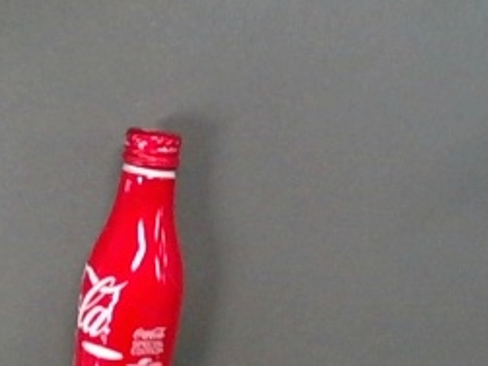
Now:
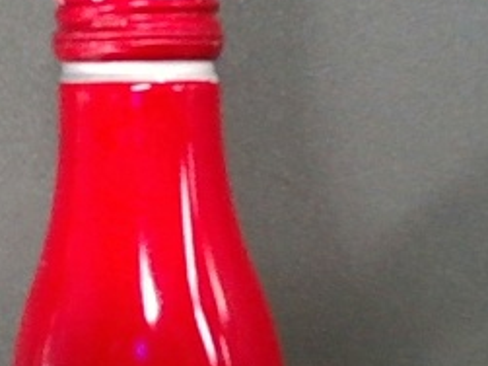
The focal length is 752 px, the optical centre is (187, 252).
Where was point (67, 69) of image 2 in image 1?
[125, 166]
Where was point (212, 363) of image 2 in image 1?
[158, 268]
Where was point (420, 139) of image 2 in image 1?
[249, 205]
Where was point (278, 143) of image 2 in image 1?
[195, 198]
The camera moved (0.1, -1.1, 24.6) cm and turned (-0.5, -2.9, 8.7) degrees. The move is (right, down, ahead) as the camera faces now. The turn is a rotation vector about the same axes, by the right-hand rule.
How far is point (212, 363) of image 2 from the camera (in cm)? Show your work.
Same point in image 1: (158, 268)
Lens distortion: small
Corrected for the turn = (158, 268) rotated by (0.5, 2.9, -8.7) degrees = (198, 263)
Shift in y = 263 - 363 = -100 px
Pixels from centre = 263 - 252 = 11 px
Depth = (focal length * move down - pixels from centre * move ahead) / shift = (752 * (-1.1) - 11 * 24.6) / (-100) = (-827.2 - 270.6) / (-100) = -1097.8 / (-100) = 11.0 cm
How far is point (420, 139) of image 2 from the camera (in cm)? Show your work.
Same point in image 1: (249, 205)
Lens distortion: small
Corrected for the turn = (249, 205) rotated by (0.5, 2.9, -8.7) degrees = (279, 186)
Shift in x = 279 - 420 = -141 px
Pixels from centre = 279 - 187 = 92 px
Depth = (focal length * move right - pixels from centre * move ahead) / shift = (752 * 0.1 - 92 * 24.6) / (-141) = (75.2 - 2263.2) / (-141) = -2188 / (-141) = 15.5 cm
